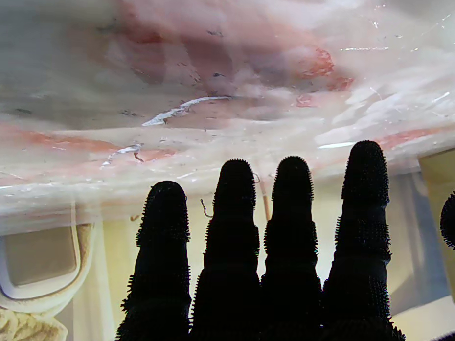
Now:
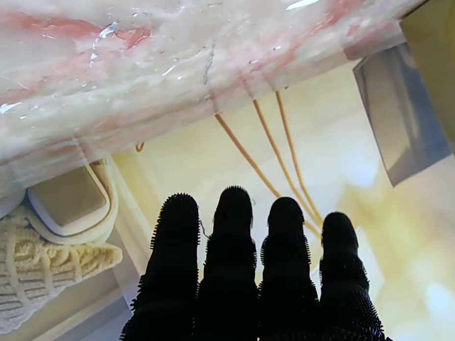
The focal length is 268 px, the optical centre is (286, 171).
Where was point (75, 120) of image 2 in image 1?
[70, 199]
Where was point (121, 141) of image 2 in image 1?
[117, 213]
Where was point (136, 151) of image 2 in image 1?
[130, 220]
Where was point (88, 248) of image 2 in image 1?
[32, 321]
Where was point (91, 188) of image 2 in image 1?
[66, 250]
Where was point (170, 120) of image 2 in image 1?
hidden
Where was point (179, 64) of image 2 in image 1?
[196, 172]
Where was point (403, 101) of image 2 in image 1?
[412, 225]
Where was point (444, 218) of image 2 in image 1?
out of view
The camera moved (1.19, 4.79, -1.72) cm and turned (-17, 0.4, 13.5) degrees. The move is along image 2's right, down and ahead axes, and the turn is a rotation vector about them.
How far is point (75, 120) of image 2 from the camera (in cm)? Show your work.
Match in image 1: (70, 199)
Lens distortion: small
Corrected for the turn = (70, 199) rotated by (17, -0.4, -13.5) degrees = (73, 170)
Shift in y = 170 − 120 = 50 px
Pixels from centre = 170 − 171 = -1 px
Depth = (focal length × move down − pixels from centre × move ahead) / shift = (268 × 4.79 − (-1) × (-1.72)) / 50 = (1283.72 − 1.72) / 50 = 1282 / 50 = 25.6 cm
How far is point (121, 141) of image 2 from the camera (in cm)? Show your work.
Match in image 1: (117, 213)
Lens distortion: small
Corrected for the turn = (117, 213) rotated by (17, -0.4, -13.5) degrees = (123, 172)
Shift in y = 172 − 141 = 31 px
Pixels from centre = 172 − 171 = 1 px
Depth = (focal length × move down − pixels from centre × move ahead) / shift = (268 × 4.79 − 1 × (-1.72)) / 31 = (1283.72 − (-1.72)) / 31 = 1285.44 / 31 = 41.5 cm
